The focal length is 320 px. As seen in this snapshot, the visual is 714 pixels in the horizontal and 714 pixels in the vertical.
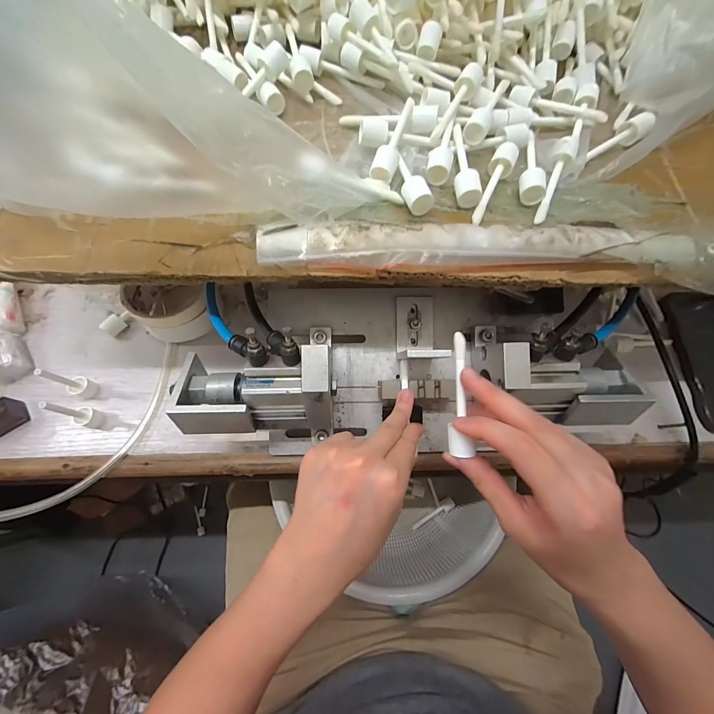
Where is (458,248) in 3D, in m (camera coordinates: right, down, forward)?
(0.069, -0.074, 0.219)

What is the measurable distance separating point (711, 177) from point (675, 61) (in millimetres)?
96

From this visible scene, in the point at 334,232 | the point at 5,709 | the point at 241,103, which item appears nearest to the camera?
the point at 241,103

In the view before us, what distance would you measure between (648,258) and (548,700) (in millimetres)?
442

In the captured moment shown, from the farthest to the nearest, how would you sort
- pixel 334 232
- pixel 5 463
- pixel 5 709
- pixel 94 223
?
1. pixel 5 709
2. pixel 5 463
3. pixel 94 223
4. pixel 334 232

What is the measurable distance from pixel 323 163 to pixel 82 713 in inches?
28.62

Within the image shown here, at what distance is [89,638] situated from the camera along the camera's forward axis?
499mm

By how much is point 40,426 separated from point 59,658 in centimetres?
40.9

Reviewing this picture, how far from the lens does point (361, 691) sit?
1.001 feet

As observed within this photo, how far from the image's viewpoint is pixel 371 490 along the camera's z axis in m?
0.19

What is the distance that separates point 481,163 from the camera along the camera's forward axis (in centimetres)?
26.8

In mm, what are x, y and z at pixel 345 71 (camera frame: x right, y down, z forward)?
(-11, -265, 300)

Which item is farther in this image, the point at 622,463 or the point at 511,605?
the point at 511,605

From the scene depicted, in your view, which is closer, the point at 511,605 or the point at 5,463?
the point at 5,463

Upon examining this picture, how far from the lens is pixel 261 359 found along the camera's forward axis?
254mm

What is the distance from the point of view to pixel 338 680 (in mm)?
327

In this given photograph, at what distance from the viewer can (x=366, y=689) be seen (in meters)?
0.30

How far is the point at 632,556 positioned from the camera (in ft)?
0.64

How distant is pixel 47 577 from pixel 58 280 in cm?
103.9

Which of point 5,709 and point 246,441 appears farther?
point 5,709

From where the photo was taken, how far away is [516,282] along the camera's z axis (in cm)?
23.0

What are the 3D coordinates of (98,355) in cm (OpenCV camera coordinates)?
(-28.8, -0.2, 36.1)

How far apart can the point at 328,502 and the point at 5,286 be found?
0.44 metres
